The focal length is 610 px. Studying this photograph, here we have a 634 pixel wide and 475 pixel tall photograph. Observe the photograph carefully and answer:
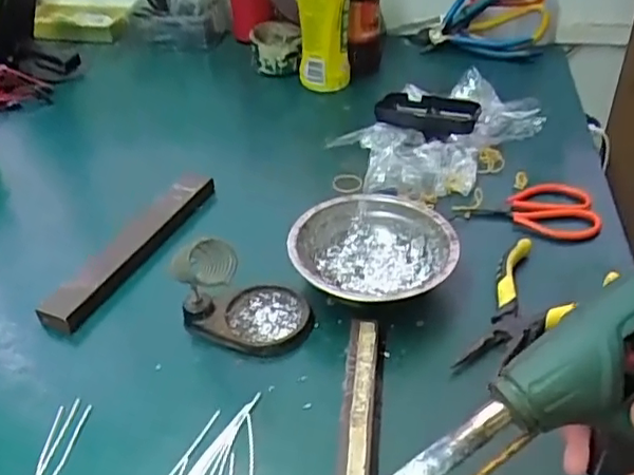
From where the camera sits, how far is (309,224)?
48.8 centimetres

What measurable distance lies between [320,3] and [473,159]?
0.214 m

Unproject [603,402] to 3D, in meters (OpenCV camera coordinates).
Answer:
(0.119, 0.069, 0.253)

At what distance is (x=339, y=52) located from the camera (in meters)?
0.654

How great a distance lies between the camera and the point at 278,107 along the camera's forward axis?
2.326 feet

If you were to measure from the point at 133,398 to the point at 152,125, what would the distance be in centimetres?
47.5

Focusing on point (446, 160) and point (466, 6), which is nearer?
point (446, 160)

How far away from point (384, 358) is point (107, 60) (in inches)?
23.98

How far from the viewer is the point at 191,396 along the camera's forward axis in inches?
16.20

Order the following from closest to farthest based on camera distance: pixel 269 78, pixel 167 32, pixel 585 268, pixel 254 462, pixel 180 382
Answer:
pixel 254 462, pixel 180 382, pixel 585 268, pixel 269 78, pixel 167 32

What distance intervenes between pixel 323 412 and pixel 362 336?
58 millimetres

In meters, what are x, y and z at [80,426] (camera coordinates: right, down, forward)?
(-0.152, 0.122, 0.393)

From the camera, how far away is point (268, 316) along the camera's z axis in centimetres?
45.1

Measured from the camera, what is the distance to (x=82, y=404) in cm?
40.3

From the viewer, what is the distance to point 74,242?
3.042 ft

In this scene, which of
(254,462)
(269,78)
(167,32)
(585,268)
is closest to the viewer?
(254,462)

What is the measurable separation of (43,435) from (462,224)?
14.03 inches

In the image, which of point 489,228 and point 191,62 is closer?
point 489,228

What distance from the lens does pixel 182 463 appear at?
1.200 feet

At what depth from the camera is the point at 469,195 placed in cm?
54.4

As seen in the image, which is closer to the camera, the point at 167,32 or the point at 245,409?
the point at 245,409

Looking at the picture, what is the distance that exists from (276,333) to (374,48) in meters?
0.371

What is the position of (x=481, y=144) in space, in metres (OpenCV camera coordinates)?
(0.155, -0.088, 0.574)
